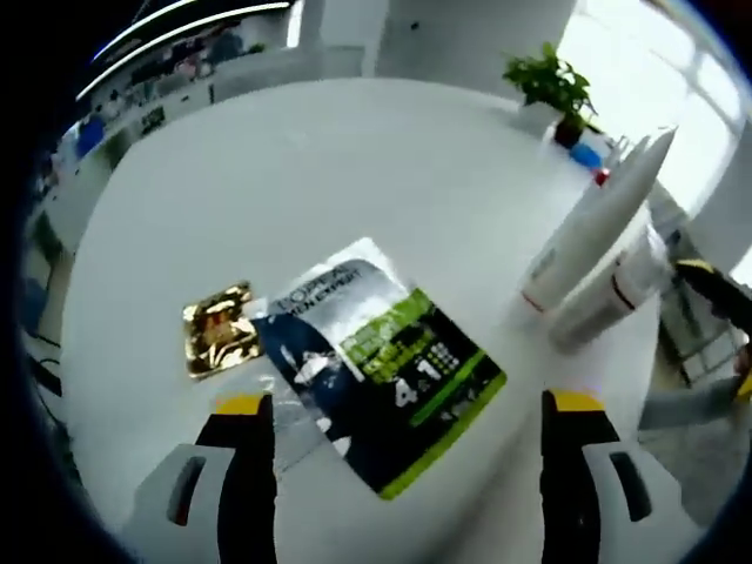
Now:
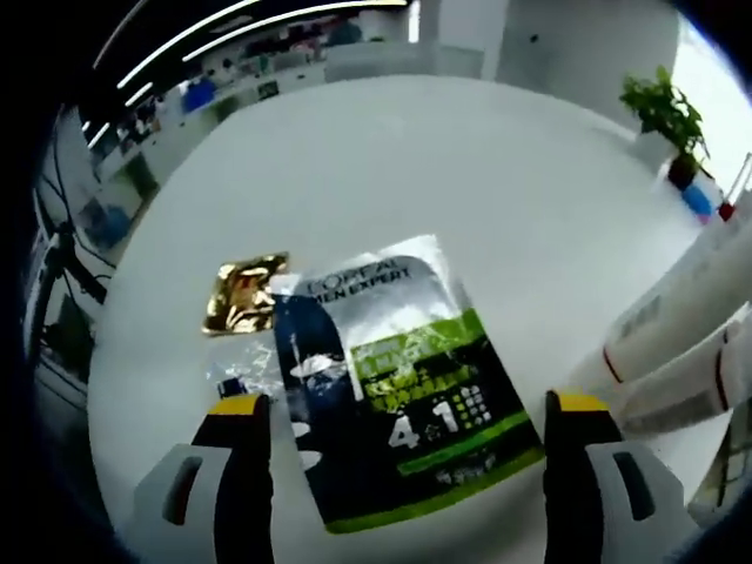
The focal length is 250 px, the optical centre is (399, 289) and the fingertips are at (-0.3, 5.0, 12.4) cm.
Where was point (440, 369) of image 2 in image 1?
[411, 337]
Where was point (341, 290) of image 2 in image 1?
[309, 301]
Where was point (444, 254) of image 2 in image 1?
[383, 251]
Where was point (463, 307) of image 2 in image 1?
[410, 288]
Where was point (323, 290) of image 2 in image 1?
[294, 304]
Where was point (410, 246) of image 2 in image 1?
[353, 250]
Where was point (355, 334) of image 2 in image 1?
[337, 331]
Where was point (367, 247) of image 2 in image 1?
[313, 259]
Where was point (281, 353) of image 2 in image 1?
[279, 368]
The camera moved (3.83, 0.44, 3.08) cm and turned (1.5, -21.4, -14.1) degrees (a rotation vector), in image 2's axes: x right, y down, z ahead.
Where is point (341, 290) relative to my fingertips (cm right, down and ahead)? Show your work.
Match in image 1: (309, 301)
Lens distortion: small
With the camera's turn undone = (309, 301) rotated by (-1.5, 21.4, 14.1) degrees = (404, 297)
Shift in x = 404 - 341 = 63 px
Pixels from centre = 404 - 399 = 5 px
Depth = (focal length * move right - pixels from centre * move ahead) / shift = (250 * 3.83 - 5 * 3.08) / 63 = (957.5 - 15.4) / 63 = 942.1 / 63 = 15.0 cm
Right of the camera = (x - centre x) * depth / focal length = (341 - 399) * 15.0 / 250 = -3.5 cm
Down from the camera = (y - centre y) * depth / focal length = (290 - 289) * 15.0 / 250 = 0.1 cm
From the fingertips = (right, down, depth) - fingertips = (-3.5, 0.1, 15.0) - (-0.3, 5.0, 12.4) = (-3.2, -4.9, 2.6) cm
Between the fingers? no
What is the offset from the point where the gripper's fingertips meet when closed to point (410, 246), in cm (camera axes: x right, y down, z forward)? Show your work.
Match in image 1: (353, 250)
Lens distortion: small
With the camera's turn undone = (353, 250) rotated by (-1.5, 21.4, 14.1) degrees = (457, 258)
Shift in x = 457 - 410 = 47 px
Pixels from centre = 457 - 399 = 58 px
Depth = (focal length * move right - pixels from centre * move ahead) / shift = (250 * 3.83 - 58 * 3.08) / 47 = (957.5 - 178.64) / 47 = 778.86 / 47 = 16.6 cm
Right of the camera = (x - centre x) * depth / focal length = (410 - 399) * 16.6 / 250 = 0.7 cm
Down from the camera = (y - centre y) * depth / focal length = (246 - 289) * 16.6 / 250 = -2.9 cm
From the fingertips = (right, down, depth) - fingertips = (0.7, -2.9, 16.6) - (-0.3, 5.0, 12.4) = (1.0, -7.9, 4.2) cm
Between the fingers? no
